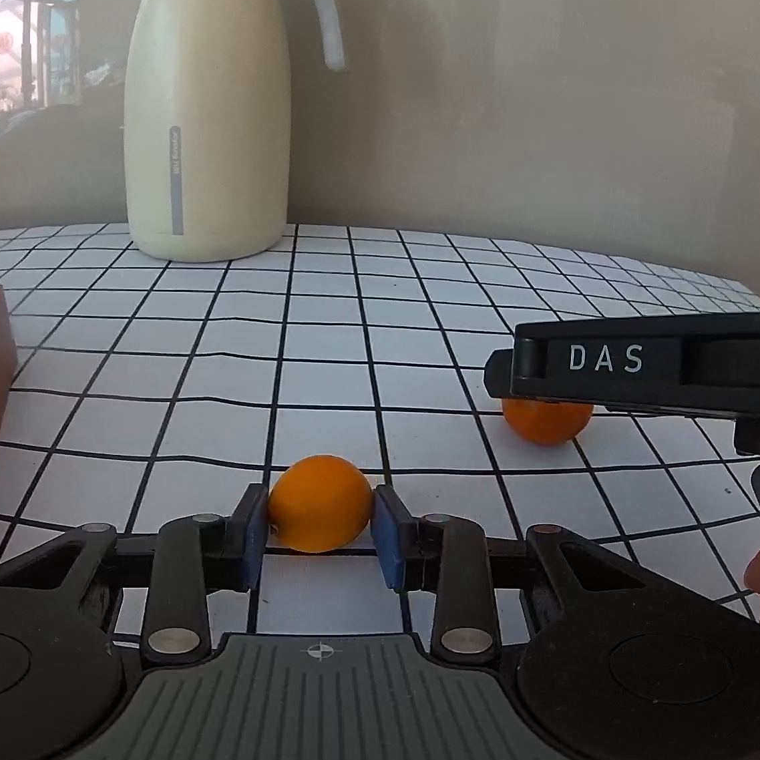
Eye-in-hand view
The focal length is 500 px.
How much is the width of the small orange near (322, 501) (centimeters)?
3.1 centimeters
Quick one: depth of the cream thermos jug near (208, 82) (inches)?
11.5 inches
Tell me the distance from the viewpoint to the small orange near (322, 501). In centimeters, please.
14.0 centimeters
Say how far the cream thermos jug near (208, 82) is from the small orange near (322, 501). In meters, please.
0.291 meters
